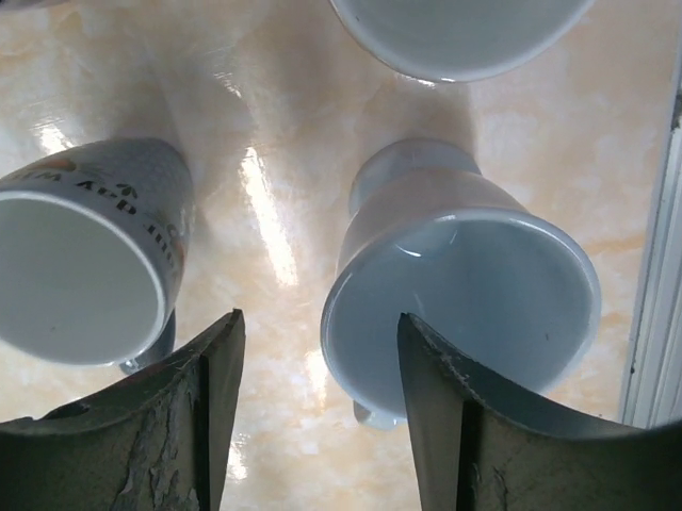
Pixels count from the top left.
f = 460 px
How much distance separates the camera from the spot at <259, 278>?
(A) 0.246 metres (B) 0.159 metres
(A) 0.246 metres
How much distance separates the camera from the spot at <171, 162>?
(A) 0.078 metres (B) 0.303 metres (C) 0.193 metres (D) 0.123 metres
(C) 0.193 metres
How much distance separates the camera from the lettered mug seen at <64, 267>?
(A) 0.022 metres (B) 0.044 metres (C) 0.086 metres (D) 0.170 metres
(D) 0.170 metres
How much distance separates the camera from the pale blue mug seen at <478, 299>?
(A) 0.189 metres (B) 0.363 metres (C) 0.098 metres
(A) 0.189 metres
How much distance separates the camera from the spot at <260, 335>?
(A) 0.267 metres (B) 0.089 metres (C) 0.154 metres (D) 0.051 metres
(A) 0.267 metres
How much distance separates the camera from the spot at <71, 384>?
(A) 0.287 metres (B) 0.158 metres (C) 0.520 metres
(A) 0.287 metres
